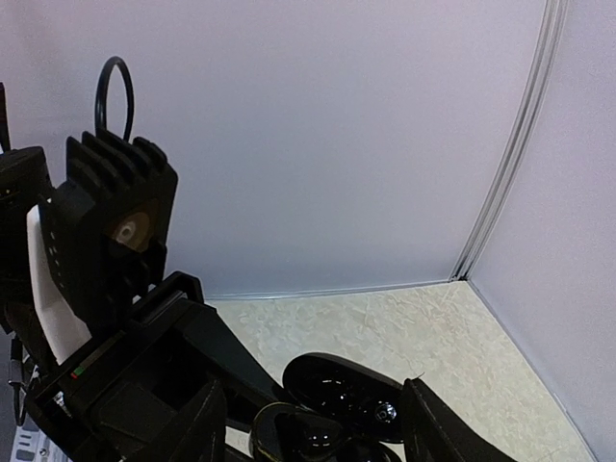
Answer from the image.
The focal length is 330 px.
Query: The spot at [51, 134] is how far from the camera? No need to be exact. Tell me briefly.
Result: About 37cm.
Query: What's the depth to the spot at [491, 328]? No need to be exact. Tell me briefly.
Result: Maybe 57cm.
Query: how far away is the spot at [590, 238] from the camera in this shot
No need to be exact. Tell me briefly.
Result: About 41cm from the camera.
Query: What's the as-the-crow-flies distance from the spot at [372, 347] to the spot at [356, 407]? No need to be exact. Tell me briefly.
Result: 44cm
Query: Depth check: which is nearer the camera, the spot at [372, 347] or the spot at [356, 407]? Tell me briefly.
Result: The spot at [356, 407] sits closer.
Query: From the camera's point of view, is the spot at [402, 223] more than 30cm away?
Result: yes
